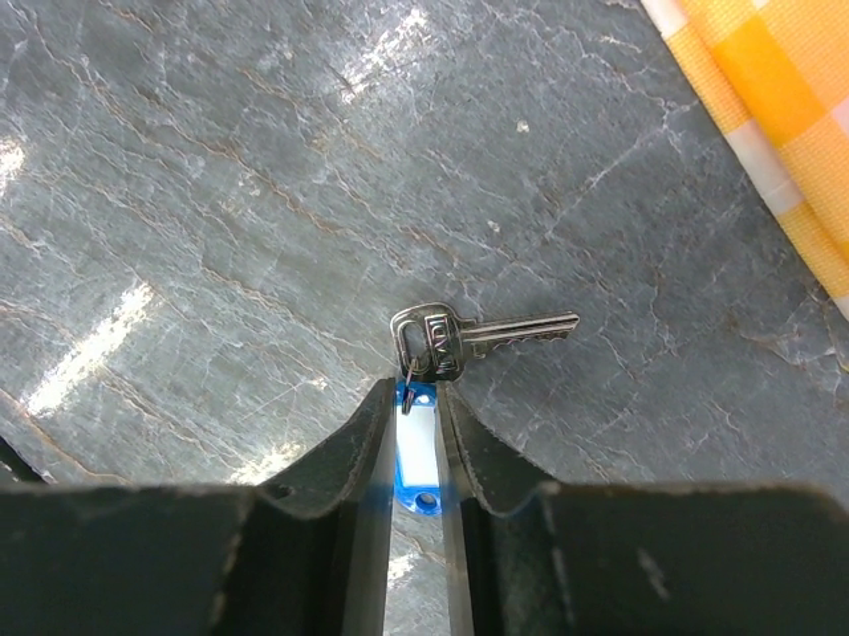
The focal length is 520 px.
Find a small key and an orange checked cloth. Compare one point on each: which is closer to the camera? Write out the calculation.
Small key: pixel (455, 338), depth ≈ 14.9 cm
Orange checked cloth: pixel (764, 62), depth ≈ 10.8 cm
Depths: 10.8 < 14.9
Closer to the camera: orange checked cloth
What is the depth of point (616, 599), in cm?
3.0
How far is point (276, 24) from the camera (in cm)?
13.2
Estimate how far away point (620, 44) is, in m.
0.12
